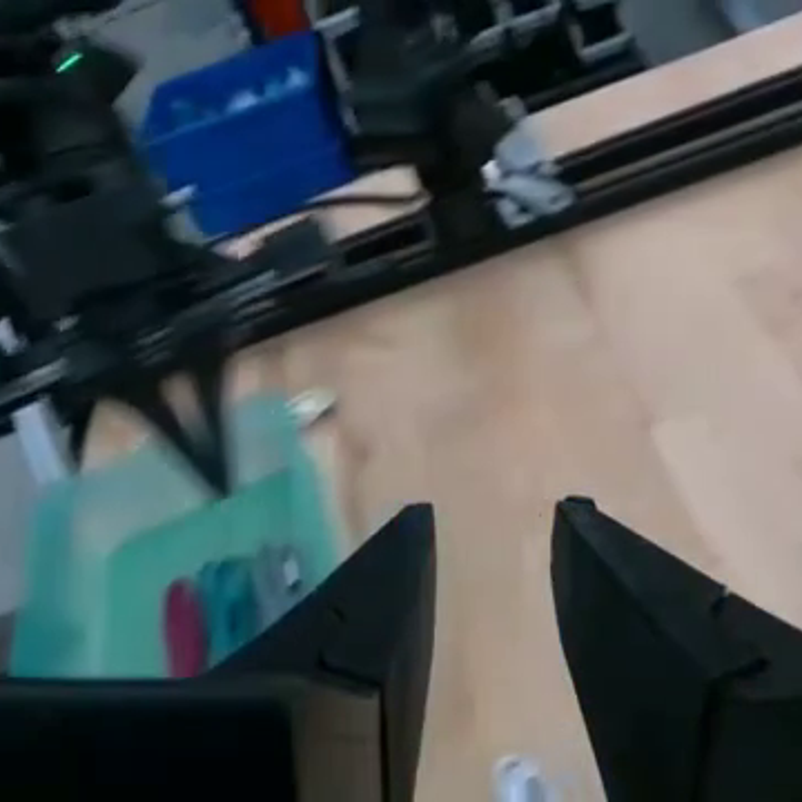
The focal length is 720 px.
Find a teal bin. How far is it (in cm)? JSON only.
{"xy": [137, 533], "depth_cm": 51.4}
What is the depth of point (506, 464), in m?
0.451
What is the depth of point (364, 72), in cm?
48.7
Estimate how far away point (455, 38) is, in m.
0.511
